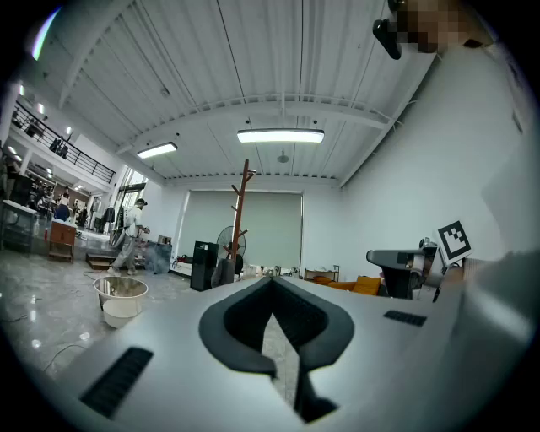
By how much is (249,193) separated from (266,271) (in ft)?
6.86

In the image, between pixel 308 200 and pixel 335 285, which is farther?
pixel 308 200

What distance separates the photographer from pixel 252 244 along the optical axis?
10.311ft

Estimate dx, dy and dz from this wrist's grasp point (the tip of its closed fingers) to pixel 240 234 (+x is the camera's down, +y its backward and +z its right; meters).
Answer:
(0.061, -0.674, -0.200)

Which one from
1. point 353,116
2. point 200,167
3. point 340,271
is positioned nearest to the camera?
point 353,116

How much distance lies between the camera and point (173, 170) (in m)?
3.12

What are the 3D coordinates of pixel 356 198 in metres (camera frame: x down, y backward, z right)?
(-0.384, -2.504, 1.901)

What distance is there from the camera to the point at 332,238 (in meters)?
2.83

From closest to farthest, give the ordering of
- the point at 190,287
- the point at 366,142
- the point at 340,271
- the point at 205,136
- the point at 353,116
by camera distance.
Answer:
the point at 353,116 < the point at 366,142 < the point at 205,136 < the point at 190,287 < the point at 340,271

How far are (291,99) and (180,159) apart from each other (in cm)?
283.8

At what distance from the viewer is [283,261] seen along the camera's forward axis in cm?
297.2

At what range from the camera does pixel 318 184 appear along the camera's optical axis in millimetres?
3076

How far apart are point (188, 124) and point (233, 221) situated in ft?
7.86

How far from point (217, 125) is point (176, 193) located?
9.310ft

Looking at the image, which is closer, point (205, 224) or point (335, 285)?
point (335, 285)

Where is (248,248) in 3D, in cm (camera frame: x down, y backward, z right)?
(82.1, -312.5, -55.8)

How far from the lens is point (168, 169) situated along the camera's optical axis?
302.7 cm

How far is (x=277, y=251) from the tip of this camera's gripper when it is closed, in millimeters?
3055

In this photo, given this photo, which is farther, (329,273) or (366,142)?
(329,273)

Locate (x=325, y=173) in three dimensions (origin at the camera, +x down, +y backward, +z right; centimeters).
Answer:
(-103.9, -287.9, 132.9)

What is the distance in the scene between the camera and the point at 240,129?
6.101 feet

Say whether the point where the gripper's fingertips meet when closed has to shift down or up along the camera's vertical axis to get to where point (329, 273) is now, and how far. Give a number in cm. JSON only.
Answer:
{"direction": "down", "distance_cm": 122.1}

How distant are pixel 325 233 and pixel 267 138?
7.782 feet

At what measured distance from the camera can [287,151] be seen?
2327 millimetres

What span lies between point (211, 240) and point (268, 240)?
1.55m

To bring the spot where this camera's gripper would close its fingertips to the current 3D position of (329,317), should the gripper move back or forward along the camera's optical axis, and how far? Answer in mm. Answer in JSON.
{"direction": "back", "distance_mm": 52}

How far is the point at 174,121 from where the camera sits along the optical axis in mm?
1524
